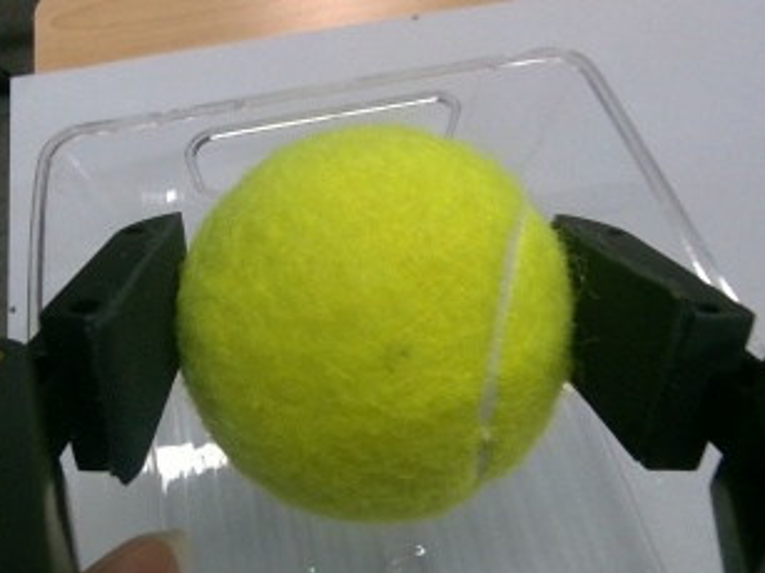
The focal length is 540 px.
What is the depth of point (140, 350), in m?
0.081
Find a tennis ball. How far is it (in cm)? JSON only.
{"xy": [372, 300], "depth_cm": 6.2}
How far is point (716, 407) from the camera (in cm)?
7.7
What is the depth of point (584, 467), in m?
0.180
